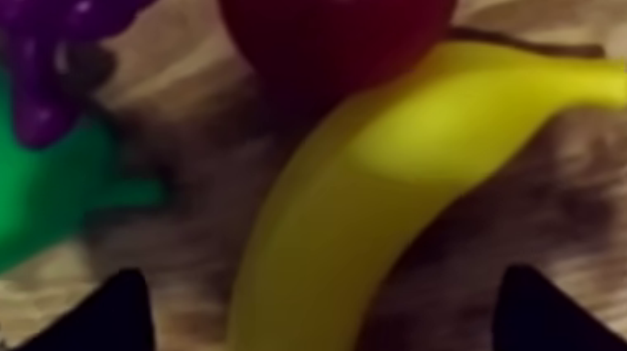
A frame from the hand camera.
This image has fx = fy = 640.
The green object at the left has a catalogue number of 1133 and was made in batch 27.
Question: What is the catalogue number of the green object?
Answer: The green object's catalogue number is 1133.

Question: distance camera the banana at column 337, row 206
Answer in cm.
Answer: 13 centimetres

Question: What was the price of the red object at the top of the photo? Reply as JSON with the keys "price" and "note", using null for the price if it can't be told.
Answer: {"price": null, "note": "The price can't be told from the photo."}

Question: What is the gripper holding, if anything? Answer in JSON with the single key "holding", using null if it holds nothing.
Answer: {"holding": null}

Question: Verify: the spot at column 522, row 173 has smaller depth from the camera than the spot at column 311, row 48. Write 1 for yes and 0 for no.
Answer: 0

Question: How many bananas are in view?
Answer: Just one

